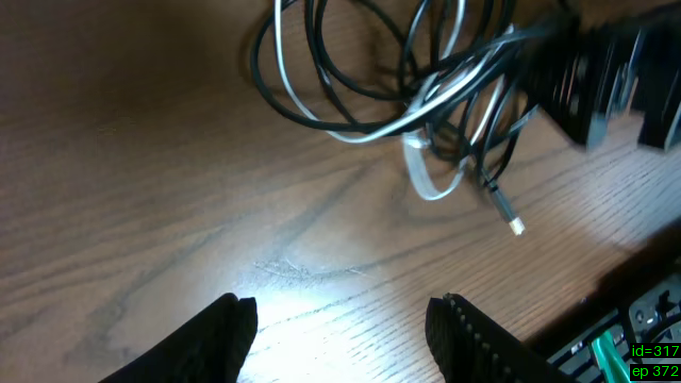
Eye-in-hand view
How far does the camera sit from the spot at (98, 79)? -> Relative to the camera, the spot at (98, 79) sits at a depth of 19.4 cm.
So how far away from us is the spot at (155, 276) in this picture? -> As far as I can tell, the spot at (155, 276) is 20.7 cm from the camera.
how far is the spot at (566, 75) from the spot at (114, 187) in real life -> In the real scene, the spot at (114, 187) and the spot at (566, 75) are separated by 26.6 cm, point to point.
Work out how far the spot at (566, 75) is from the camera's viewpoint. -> Looking through the camera, the spot at (566, 75) is about 19.3 cm away.
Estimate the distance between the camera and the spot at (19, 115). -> From the lens, the spot at (19, 115) is about 18.4 cm away.
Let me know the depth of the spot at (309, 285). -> The camera's distance to the spot at (309, 285) comes out to 23.7 cm.
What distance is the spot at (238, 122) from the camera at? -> The depth at the spot at (238, 122) is 21.9 cm.
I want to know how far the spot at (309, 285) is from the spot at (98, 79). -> The spot at (309, 285) and the spot at (98, 79) sit about 17.8 cm from each other.
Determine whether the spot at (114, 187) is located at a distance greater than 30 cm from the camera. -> no
